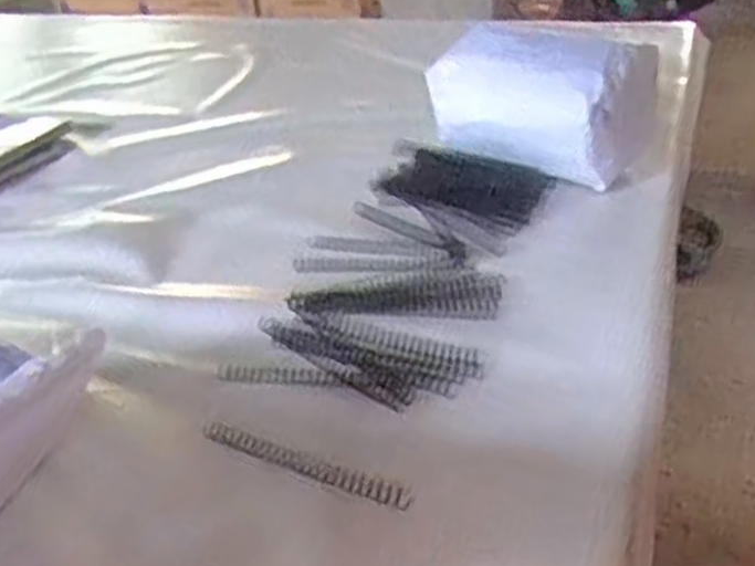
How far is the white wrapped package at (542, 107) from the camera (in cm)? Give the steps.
Edges: (426, 83), (655, 124)
Actual size ~ 22.9 cm
Size in pixels = sqrt((655 - 426)**2 + (124 - 83)**2) = 233 px
Focal length ~ 870 px
Distance from the camera = focal length * actual size / size in pixels = 870 * 22.9 / 233 = 85.5 cm
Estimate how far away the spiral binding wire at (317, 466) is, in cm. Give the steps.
Edges: (202, 430), (413, 501)
Actual size ~ 13.9 cm
Size in pixels = sqrt((413 - 202)**2 + (501 - 430)**2) = 223 px
Distance from the camera = focal length * actual size / size in pixels = 870 * 13.9 / 223 = 54.2 cm
